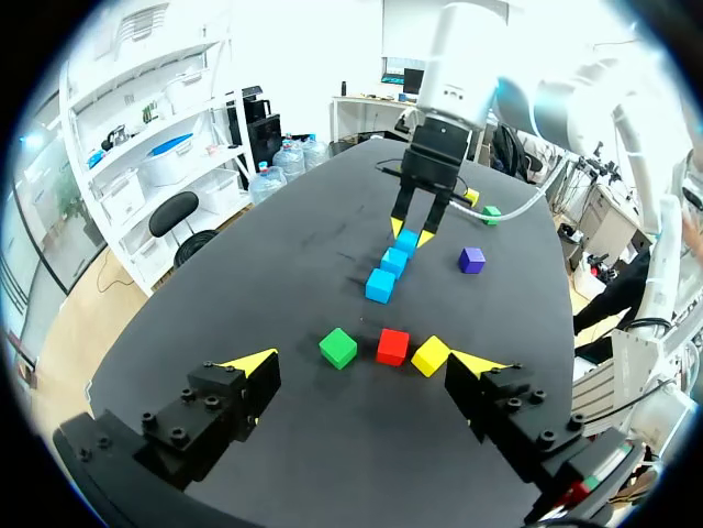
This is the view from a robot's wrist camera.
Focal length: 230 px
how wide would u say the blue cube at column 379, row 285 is 3.3 cm
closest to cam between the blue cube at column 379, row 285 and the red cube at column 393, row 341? Going with the red cube.
